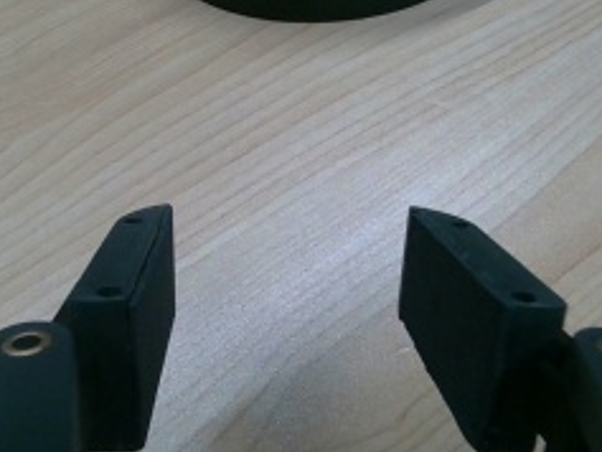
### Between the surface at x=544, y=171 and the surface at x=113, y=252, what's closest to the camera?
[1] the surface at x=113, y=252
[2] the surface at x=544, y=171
[1]

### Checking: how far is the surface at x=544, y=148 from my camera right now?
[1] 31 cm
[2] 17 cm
[2]

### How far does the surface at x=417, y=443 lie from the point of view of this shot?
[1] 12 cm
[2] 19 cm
[1]

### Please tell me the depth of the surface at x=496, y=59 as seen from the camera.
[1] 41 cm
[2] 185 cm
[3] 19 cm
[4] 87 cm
[3]

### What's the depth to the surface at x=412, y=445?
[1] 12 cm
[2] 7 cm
[1]

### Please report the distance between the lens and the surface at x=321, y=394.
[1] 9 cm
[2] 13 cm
[2]

